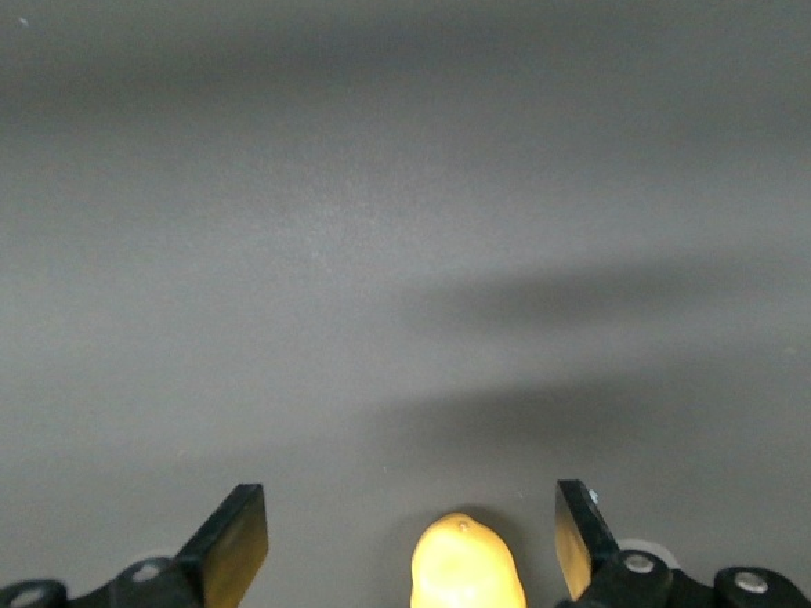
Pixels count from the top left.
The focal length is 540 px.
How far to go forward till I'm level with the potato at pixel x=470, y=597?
Depth-wise, along the approach, the potato at pixel x=470, y=597 lies in front of the fingers by 0.108 meters.
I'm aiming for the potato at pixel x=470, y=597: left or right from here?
The potato at pixel x=470, y=597 lies to the gripper's right.
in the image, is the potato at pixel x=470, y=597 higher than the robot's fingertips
No.
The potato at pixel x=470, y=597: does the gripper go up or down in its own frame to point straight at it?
To aim directly at the potato at pixel x=470, y=597, the end effector must shift, in its own frame, down.
